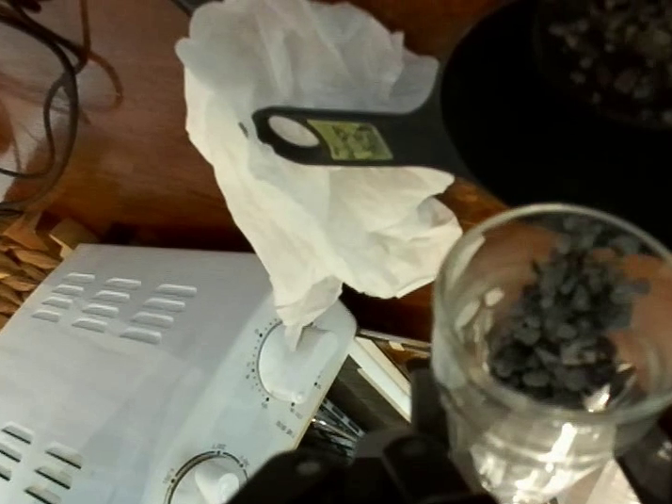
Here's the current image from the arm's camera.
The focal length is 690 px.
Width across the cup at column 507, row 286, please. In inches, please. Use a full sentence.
For the cup at column 507, row 286, the width is 2.2 inches.
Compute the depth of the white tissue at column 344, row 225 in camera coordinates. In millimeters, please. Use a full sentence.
Seen from the camera, the white tissue at column 344, row 225 lies at a depth of 244 millimeters.
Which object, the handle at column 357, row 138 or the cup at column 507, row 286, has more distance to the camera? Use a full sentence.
Between the handle at column 357, row 138 and the cup at column 507, row 286, the greater distance from the camera belongs to the handle.
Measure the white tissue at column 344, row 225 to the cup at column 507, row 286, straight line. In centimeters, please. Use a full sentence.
The distance from the white tissue at column 344, row 225 to the cup at column 507, row 286 is 10.8 centimeters.
